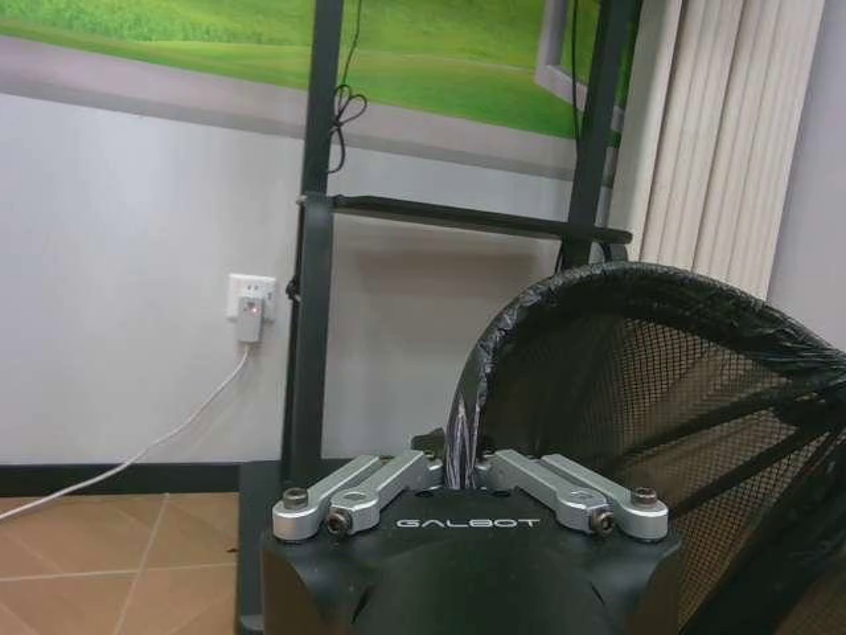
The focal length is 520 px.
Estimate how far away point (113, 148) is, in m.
0.875
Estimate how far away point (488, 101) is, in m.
1.034
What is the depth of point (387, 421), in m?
1.108
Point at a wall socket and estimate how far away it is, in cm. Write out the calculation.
Location: (259, 287)
Endpoints: (228, 296), (277, 298)
Apparent span = √((277 - 228)² + (298 - 296)²) = 49 px
Actual span ≈ 8.8 cm
Distance = focal length · actual span / apparent span = 520 · 8.8 / 49 = 93.4 cm
